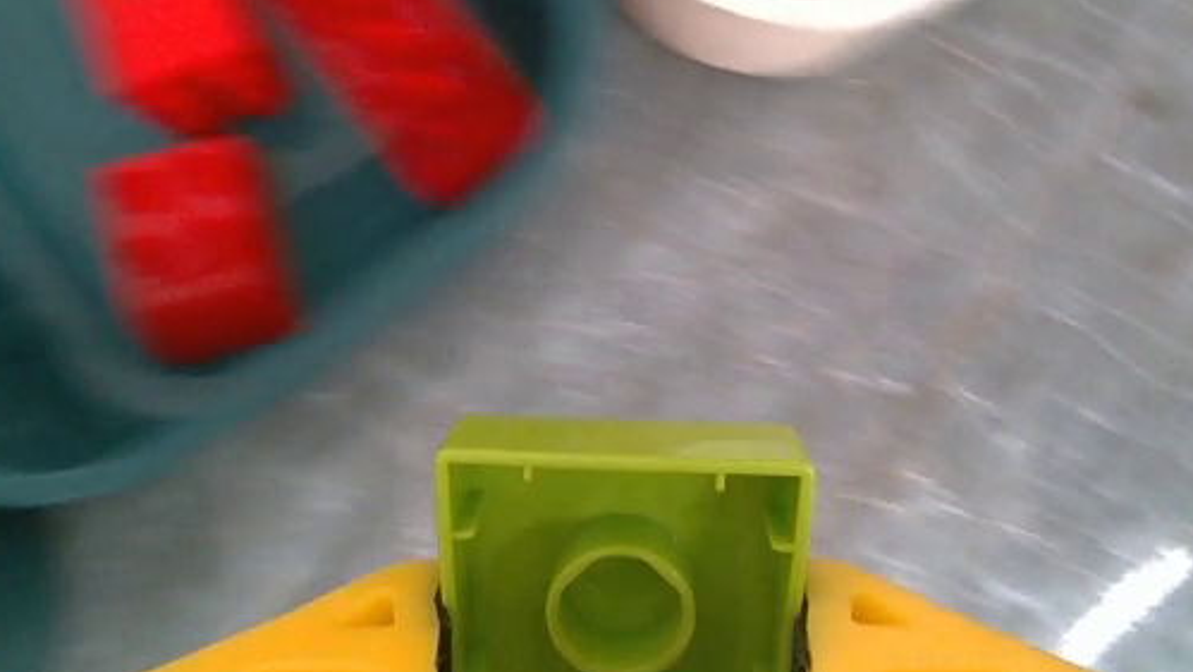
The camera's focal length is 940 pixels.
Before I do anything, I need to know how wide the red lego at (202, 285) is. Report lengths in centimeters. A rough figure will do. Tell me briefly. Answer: Roughly 4 centimetres.
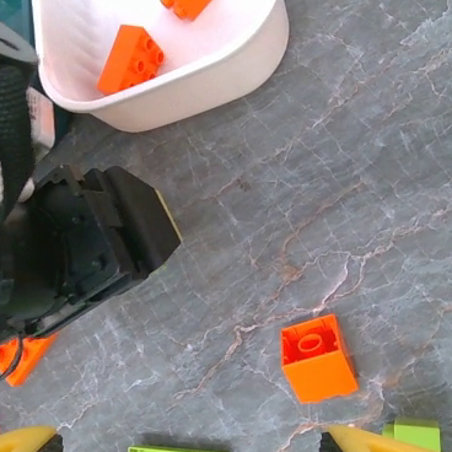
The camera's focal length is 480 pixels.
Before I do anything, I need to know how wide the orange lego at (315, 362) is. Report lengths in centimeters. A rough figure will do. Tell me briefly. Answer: Roughly 3 centimetres.
